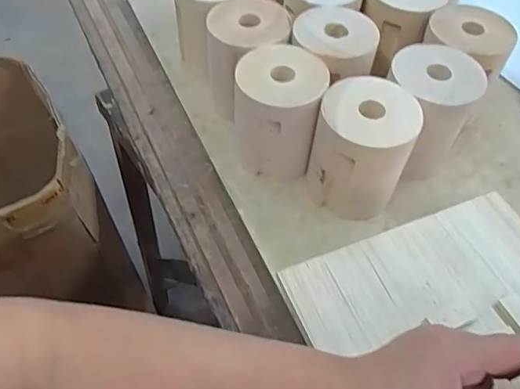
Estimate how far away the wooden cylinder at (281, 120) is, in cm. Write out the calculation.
Edges: (281, 44), (281, 180)
Actual size ≈ 12.6 cm
Size in the image = 180 - 44 = 136 px
Focal length ≈ 480 px
Distance from the camera = focal length · actual size / size in the image = 480 · 12.6 / 136 = 44.5 cm
